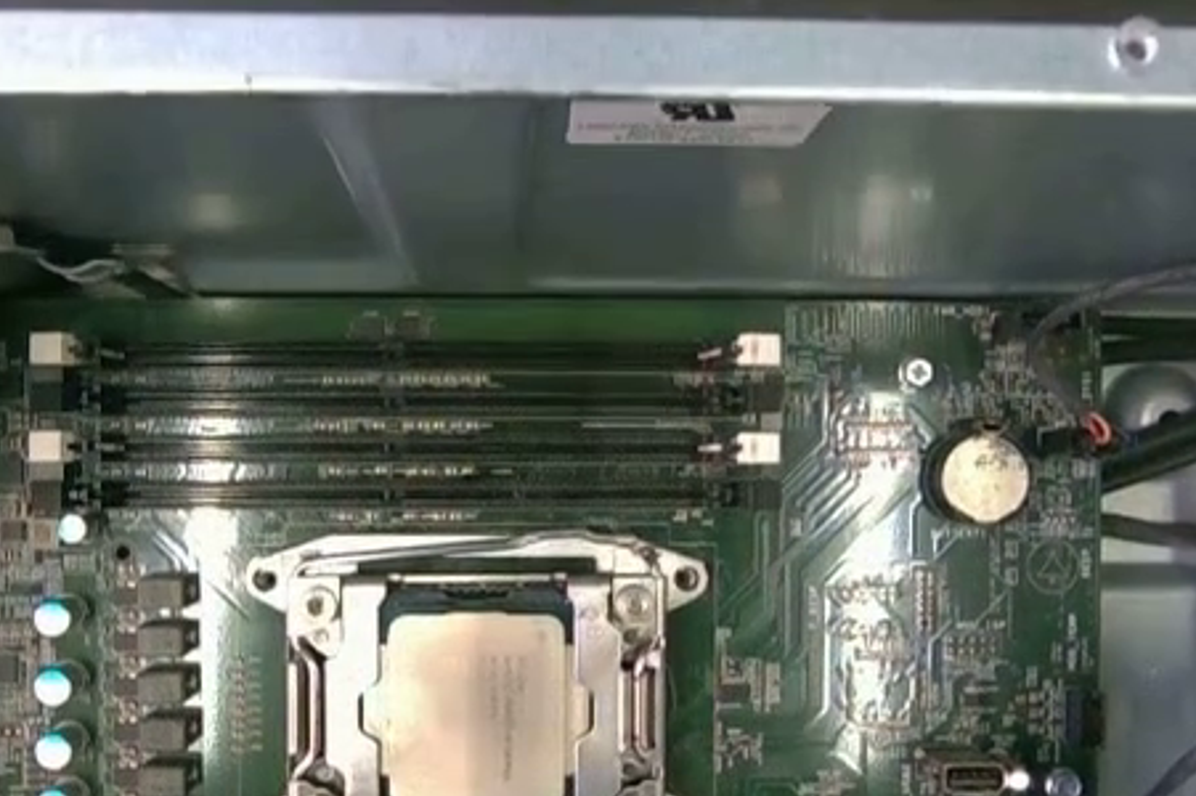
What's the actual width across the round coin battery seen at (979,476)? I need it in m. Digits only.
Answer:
0.024
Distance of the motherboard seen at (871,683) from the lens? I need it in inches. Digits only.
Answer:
9.6
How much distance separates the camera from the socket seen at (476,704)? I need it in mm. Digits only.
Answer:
232
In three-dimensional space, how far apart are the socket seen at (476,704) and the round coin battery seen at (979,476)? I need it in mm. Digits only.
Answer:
124
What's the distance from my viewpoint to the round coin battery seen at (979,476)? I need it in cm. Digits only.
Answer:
23.7
